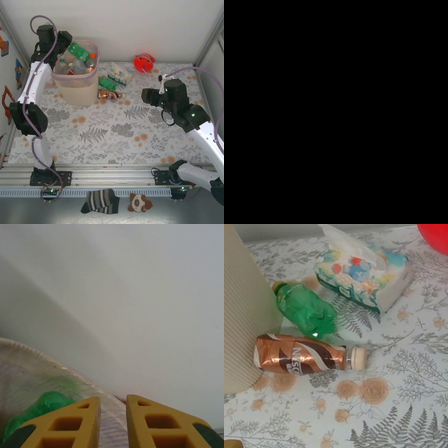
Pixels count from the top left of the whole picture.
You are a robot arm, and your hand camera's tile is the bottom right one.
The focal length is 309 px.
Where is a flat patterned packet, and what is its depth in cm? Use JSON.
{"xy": [362, 273], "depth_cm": 47.1}
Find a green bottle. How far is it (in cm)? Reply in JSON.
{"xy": [306, 308], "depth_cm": 48.1}
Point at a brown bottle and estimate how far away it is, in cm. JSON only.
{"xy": [301, 353], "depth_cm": 43.3}
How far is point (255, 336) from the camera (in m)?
0.47
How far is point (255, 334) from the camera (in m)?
0.47
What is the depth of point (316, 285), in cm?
57.0
